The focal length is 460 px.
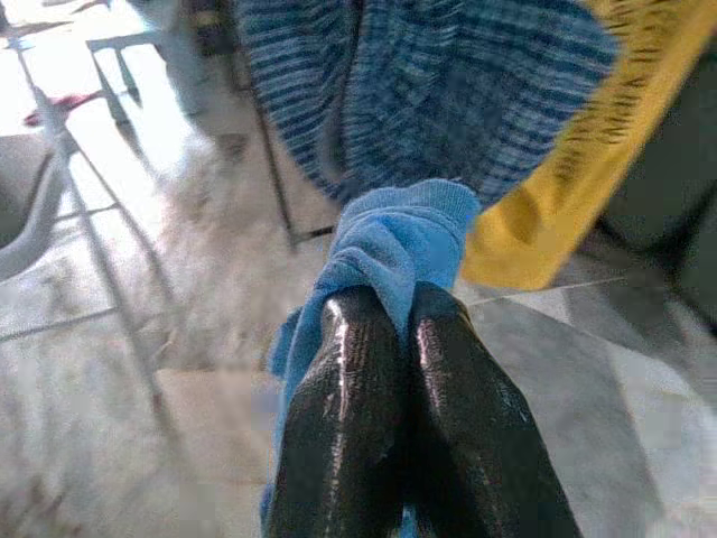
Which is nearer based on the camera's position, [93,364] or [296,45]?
[296,45]

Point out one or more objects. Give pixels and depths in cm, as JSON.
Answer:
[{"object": "blue cloth", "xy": [403, 230], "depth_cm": 10.0}]

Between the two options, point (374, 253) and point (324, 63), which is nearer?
point (374, 253)

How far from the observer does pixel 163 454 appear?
0.773 m

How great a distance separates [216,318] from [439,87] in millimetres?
670

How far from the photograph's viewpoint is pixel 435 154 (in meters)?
0.538

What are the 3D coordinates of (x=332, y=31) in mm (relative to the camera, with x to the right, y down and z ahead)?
(-31, -242, 460)

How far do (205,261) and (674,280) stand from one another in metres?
1.023

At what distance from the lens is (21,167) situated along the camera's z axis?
0.677 meters

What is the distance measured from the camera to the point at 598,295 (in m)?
0.958

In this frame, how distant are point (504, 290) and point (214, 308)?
0.621 metres

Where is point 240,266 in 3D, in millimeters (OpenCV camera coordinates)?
(-278, -5, 1034)

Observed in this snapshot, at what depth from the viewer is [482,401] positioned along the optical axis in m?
0.059

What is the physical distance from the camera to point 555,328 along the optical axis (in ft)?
2.980

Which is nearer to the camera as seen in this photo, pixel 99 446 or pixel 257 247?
pixel 99 446

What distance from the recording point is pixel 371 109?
49.0cm

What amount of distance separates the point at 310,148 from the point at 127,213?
0.589 metres

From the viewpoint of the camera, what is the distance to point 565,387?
83.6cm
